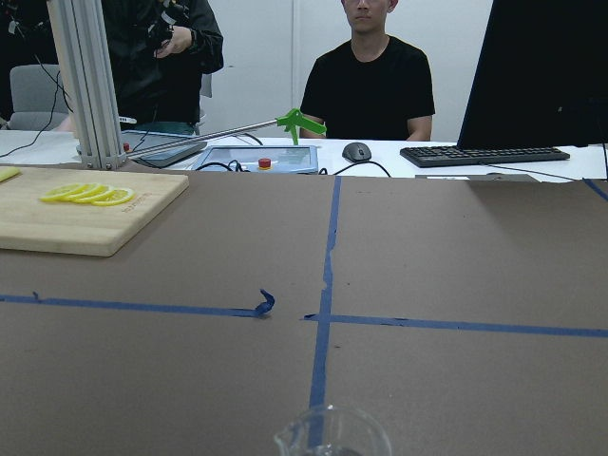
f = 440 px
How far away from the viewer does point x=277, y=166 sit?
[A] 1589 millimetres
[B] 1033 millimetres

B

From this vantage point, how far off is point x=273, y=370?
[A] 326 millimetres
[B] 1207 millimetres
[C] 627 millimetres
[D] 169 millimetres

A

what is distance of point x=495, y=177 to the camera
[A] 1418 millimetres
[B] 532 millimetres
[C] 2316 millimetres
[D] 868 millimetres

D

